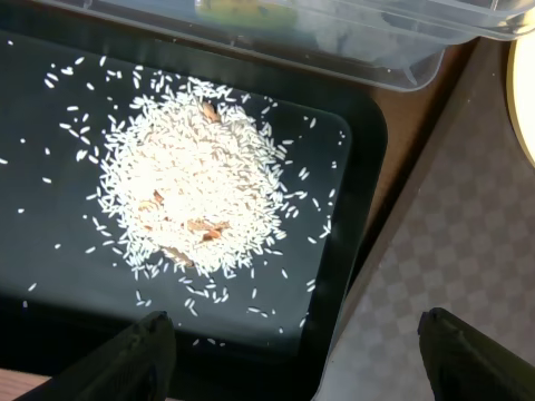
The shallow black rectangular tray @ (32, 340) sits 8 inches from the gripper's fingertips.
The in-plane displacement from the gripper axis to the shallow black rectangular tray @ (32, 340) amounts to 6 inches left and 4 inches down.
